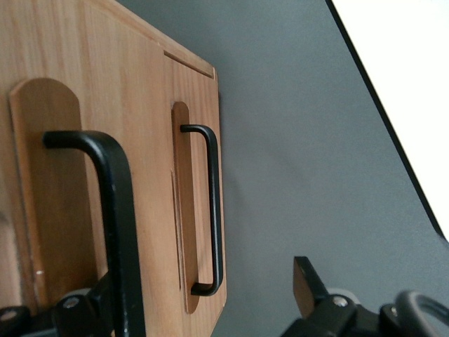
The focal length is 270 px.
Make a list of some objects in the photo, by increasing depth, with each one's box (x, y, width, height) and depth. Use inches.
1. wooden cabinet: [0, 0, 226, 337]; 6.6 in
2. white panel: [333, 0, 116, 238]; 11.7 in

